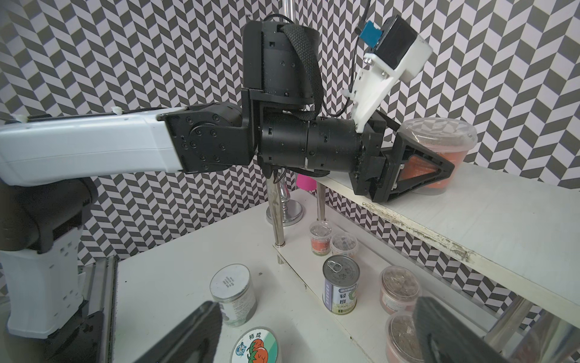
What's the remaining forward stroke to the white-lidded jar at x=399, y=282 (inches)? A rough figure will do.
9in
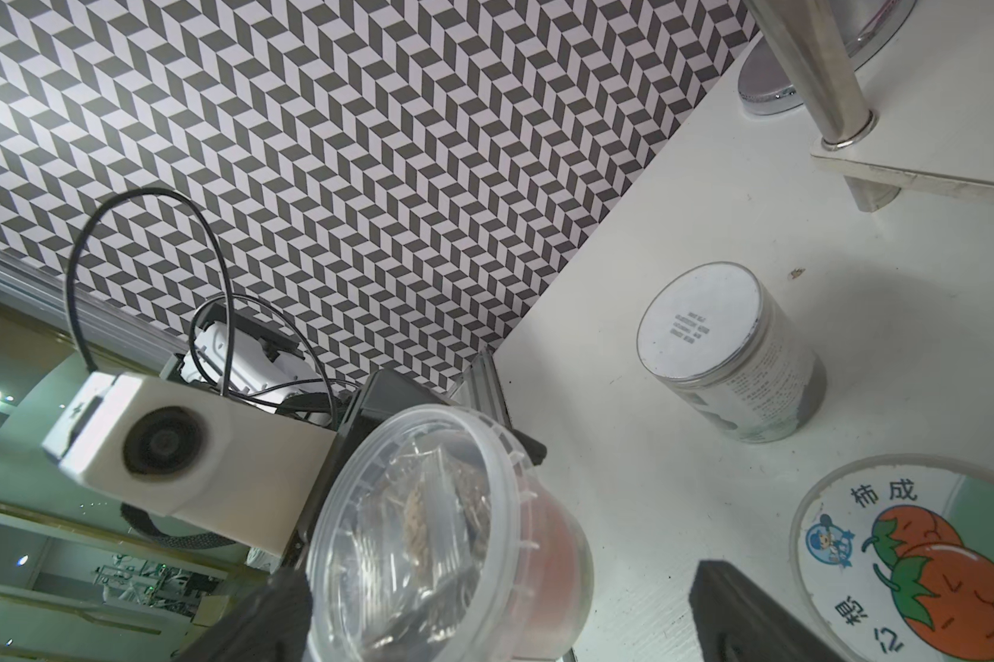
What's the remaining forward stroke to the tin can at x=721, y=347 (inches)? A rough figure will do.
6in
